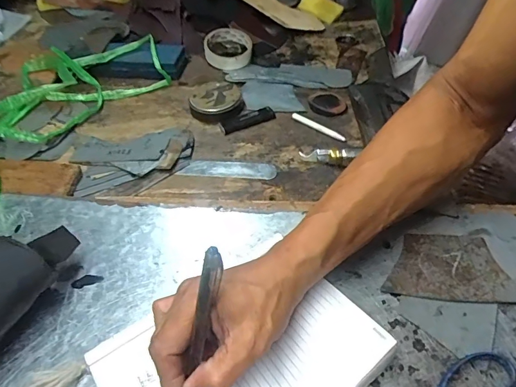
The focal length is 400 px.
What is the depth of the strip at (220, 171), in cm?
50.8
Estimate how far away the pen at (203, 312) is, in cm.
27.3
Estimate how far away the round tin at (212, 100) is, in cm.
59.4
